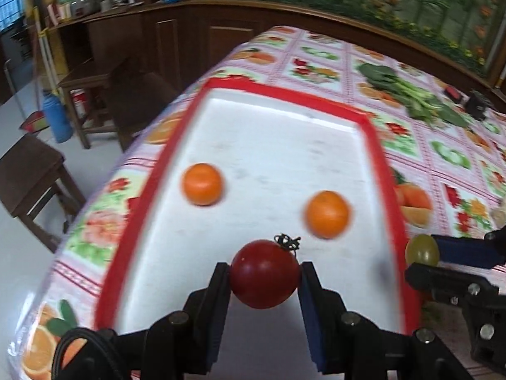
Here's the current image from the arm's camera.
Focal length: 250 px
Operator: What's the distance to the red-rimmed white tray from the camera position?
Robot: Approx. 25.9 cm.
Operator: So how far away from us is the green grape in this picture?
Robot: Approx. 13.2 cm.
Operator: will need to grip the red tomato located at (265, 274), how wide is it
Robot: Approx. 3.0 cm.
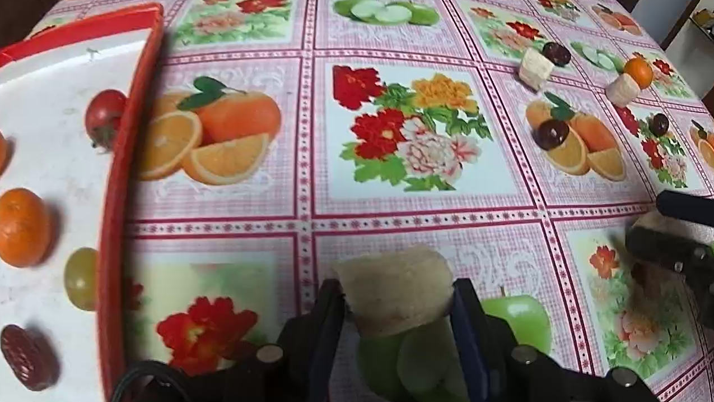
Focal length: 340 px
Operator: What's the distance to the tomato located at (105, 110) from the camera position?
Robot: Approx. 11.9 cm.
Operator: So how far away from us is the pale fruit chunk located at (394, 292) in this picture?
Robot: Approx. 10.6 cm.
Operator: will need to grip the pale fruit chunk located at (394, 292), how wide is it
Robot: Approx. 3.6 cm.
